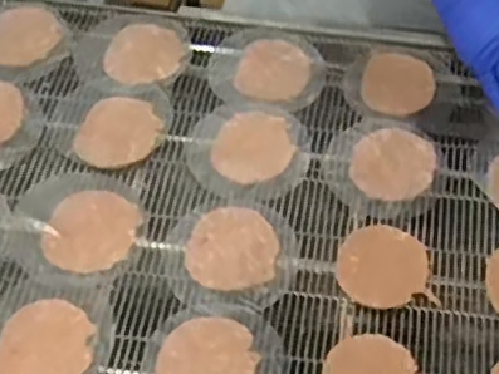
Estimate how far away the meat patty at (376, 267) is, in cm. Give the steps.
Opposite edges: (335, 267), (430, 267)
True span ≈ 8.8 cm
Apparent span = 430 - 335 = 95 px
Focal length ≈ 780 px
Distance = focal length · true span / apparent span = 780 · 8.8 / 95 = 72.3 cm
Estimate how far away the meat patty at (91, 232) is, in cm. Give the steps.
Opposite edges: (40, 237), (139, 237)
True span ≈ 9.1 cm
Apparent span = 139 - 40 = 99 px
Distance = focal length · true span / apparent span = 780 · 9.1 / 99 = 71.7 cm
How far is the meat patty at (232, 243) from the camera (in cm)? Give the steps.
Opposite edges: (183, 249), (280, 249)
True span ≈ 9.0 cm
Apparent span = 280 - 183 = 97 px
Distance = focal length · true span / apparent span = 780 · 9.0 / 97 = 72.4 cm
